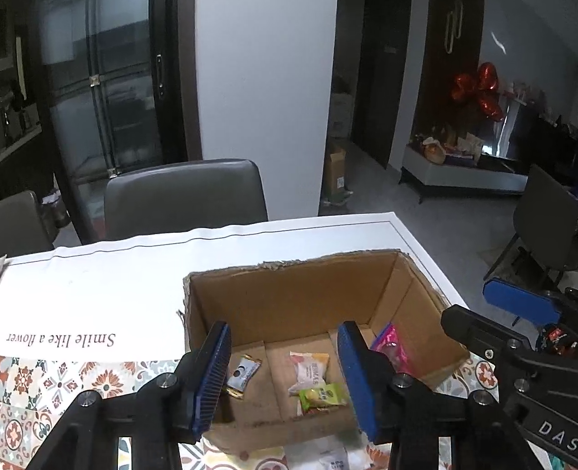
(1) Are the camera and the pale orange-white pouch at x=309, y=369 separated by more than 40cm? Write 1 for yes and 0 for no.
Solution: 0
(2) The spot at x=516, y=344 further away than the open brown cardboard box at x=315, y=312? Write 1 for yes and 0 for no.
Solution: 0
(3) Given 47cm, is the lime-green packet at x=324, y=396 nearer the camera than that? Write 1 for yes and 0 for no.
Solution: 1
